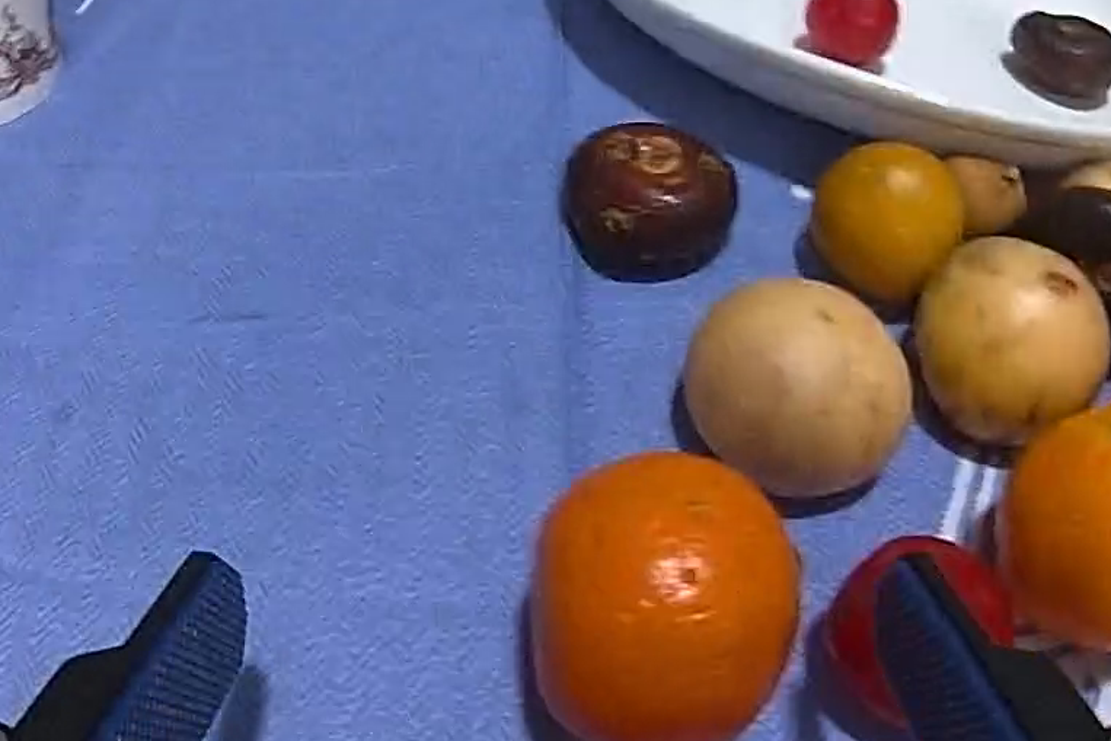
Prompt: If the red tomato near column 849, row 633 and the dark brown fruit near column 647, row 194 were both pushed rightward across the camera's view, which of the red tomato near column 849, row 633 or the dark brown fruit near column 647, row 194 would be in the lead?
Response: the red tomato

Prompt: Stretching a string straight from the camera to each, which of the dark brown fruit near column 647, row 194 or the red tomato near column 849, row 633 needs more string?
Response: the dark brown fruit

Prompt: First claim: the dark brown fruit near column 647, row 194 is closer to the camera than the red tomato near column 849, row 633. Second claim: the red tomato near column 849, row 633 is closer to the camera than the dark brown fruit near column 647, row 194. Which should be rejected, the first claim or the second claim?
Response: the first claim

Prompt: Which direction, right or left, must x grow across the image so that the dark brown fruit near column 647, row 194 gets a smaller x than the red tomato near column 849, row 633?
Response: right

